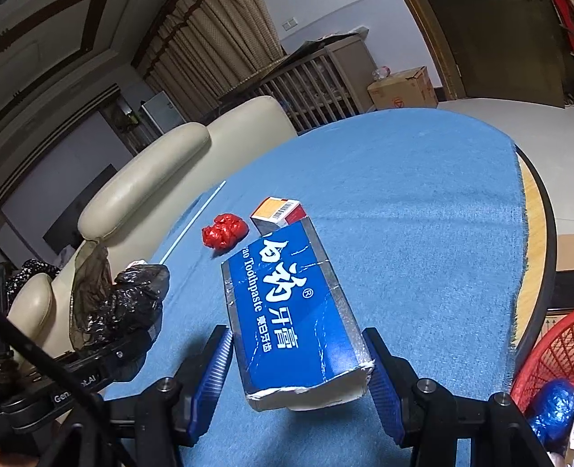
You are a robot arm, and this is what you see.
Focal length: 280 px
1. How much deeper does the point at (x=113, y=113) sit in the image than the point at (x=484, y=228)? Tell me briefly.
Close to 132.7 inches.
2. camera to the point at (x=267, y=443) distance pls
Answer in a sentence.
The point at (x=267, y=443) sits about 6.8 inches away.
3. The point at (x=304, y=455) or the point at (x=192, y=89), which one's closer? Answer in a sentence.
I'd say the point at (x=304, y=455).
